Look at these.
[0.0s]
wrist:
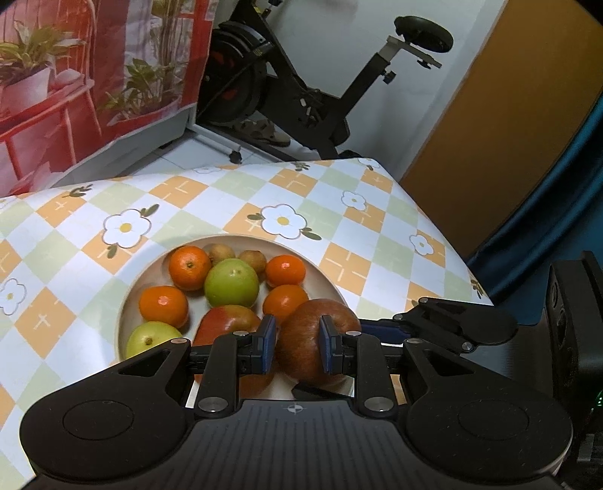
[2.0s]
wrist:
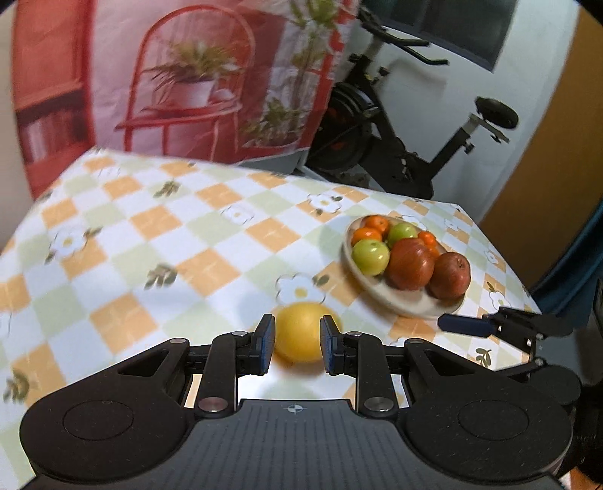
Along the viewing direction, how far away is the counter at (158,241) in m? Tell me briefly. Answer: Somewhere near 0.308 m.
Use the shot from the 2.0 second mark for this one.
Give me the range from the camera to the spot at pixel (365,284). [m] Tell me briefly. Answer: It's about 0.314 m away.
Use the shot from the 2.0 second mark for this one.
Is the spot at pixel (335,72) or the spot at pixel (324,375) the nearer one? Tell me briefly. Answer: The spot at pixel (324,375) is in front.
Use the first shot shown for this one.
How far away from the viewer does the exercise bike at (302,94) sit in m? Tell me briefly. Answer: Around 0.787 m.
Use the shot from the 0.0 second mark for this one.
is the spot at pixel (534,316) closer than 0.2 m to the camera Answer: no
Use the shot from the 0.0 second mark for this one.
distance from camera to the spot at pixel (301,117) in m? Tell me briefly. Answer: 1.007 m.
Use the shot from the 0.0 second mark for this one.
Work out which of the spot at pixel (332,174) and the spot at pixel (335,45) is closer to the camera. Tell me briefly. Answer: Going with the spot at pixel (332,174).
